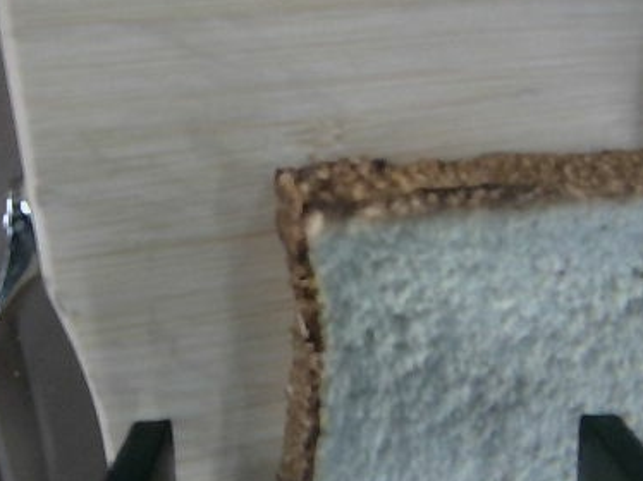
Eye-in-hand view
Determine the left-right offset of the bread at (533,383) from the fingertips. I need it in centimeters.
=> right by 3.1 cm
